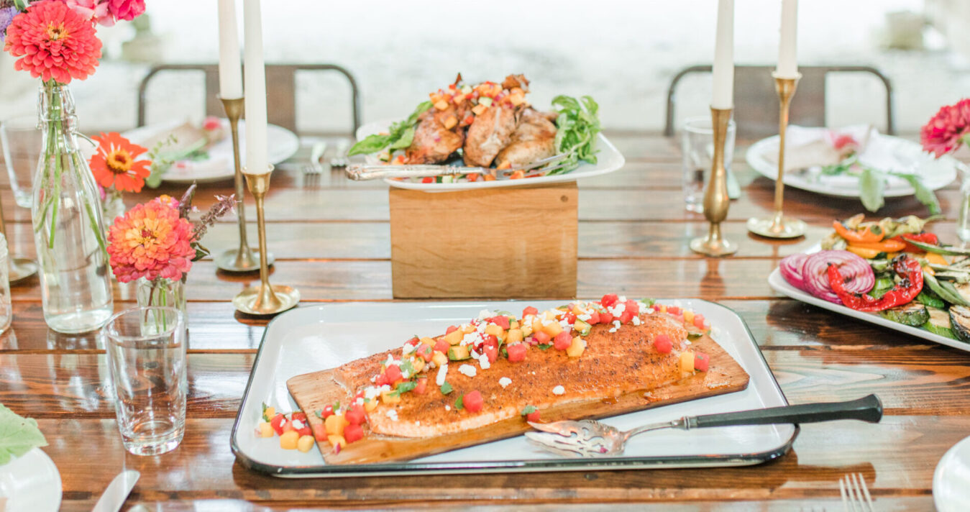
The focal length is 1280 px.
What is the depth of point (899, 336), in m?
1.15
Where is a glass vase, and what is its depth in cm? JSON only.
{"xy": [68, 223], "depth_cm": 113.1}
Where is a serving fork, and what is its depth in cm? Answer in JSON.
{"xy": [616, 439], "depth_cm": 96.6}
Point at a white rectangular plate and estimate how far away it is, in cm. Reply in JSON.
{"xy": [508, 455], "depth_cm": 96.3}
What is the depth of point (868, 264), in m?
1.18
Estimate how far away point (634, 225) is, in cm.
143.2
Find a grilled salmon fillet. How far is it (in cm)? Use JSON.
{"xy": [525, 381], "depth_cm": 102.0}
